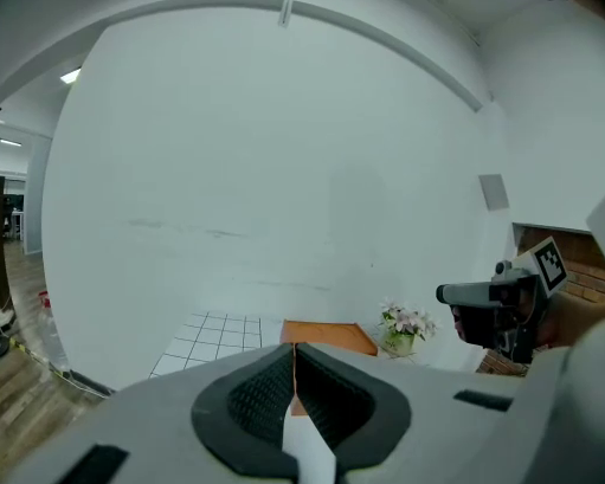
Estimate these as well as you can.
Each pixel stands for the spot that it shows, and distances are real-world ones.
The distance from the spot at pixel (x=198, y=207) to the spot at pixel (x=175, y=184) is 12 cm.
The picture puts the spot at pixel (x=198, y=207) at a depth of 53 cm.
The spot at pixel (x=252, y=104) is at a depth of 53 cm.
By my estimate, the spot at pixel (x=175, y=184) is 51 cm from the camera.
